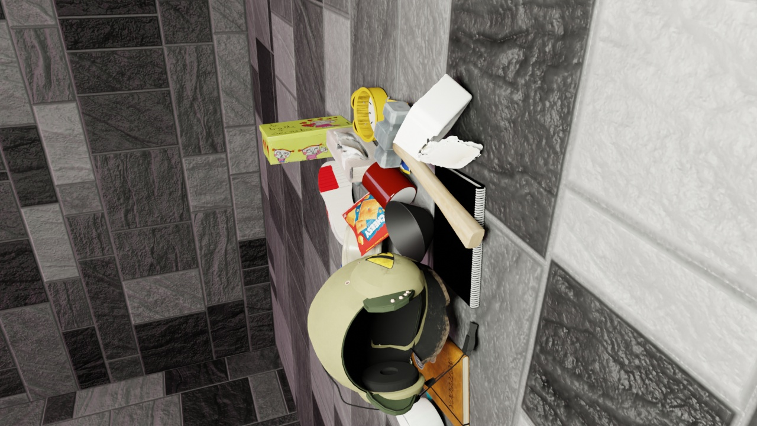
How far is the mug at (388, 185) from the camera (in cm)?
106.2
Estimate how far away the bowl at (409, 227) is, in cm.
99.5
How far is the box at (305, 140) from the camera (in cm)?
137.7
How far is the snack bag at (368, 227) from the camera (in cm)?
114.3
